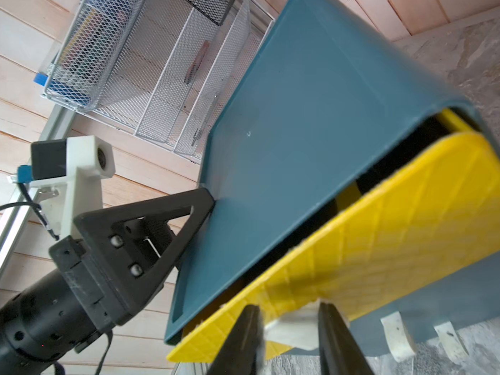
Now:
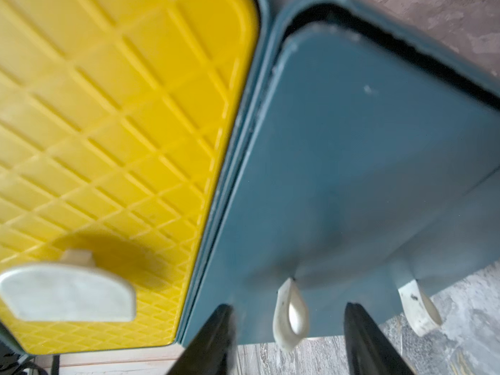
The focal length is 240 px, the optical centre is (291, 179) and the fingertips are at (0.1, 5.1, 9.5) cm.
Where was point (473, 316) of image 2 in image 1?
[475, 348]
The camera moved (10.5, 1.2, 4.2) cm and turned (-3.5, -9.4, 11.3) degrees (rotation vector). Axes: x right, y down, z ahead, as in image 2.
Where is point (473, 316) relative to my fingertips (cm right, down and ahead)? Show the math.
In image 1: (475, 348)
Lens distortion: small
Corrected for the turn = (475, 348) rotated by (3.5, 9.4, -11.3) degrees = (572, 305)
Disparity in x = 572 − 473 = 99 px
Pixels from centre = 572 − 291 = 281 px
Depth = (focal length × move right − pixels from centre × move ahead) ÷ disparity = (240 × 10.5 − 281 × 4.2) ÷ 99 = (2520 − 1180.2) ÷ 99 = 1339.8 ÷ 99 = 13.5 cm
Right of the camera ≈ 10.3 cm
Down from the camera ≈ 7.2 cm
From the fingertips = (right, down, depth) − fingertips = (10.3, 7.2, 13.5) − (0.1, 5.1, 9.5) = (10.2, 2.1, 4.0) cm
Between the fingers? no
